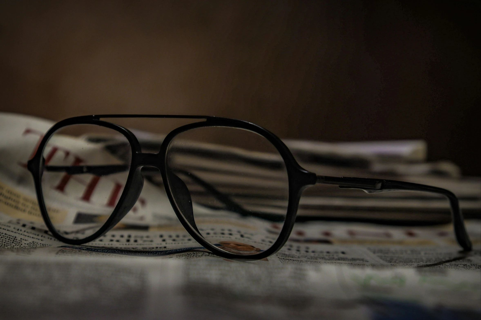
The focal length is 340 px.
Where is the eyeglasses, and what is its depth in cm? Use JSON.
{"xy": [195, 182], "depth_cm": 15.1}
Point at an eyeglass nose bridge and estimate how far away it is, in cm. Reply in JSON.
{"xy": [147, 160], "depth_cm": 14.1}
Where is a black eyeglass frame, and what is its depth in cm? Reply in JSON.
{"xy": [159, 161], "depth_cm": 14.1}
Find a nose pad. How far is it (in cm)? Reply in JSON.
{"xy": [182, 198], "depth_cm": 14.4}
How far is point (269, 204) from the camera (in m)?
0.143
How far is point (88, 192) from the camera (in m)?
0.180
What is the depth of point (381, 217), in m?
0.207
